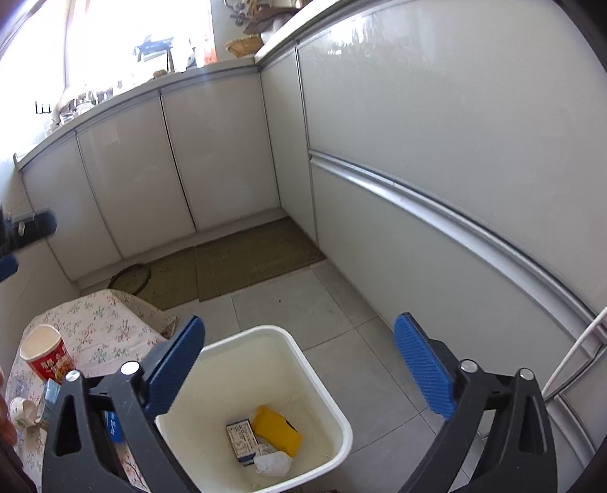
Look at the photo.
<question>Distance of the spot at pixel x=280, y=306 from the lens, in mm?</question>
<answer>721 millimeters.</answer>
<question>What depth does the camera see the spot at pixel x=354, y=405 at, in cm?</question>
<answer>44.2 centimeters.</answer>
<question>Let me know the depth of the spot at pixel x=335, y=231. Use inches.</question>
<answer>25.5 inches.</answer>
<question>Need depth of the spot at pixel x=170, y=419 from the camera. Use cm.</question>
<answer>22.8 centimeters.</answer>
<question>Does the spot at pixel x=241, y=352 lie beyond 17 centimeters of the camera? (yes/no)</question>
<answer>Yes.</answer>
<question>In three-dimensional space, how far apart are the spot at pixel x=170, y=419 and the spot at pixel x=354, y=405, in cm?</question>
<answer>38.8 centimeters.</answer>
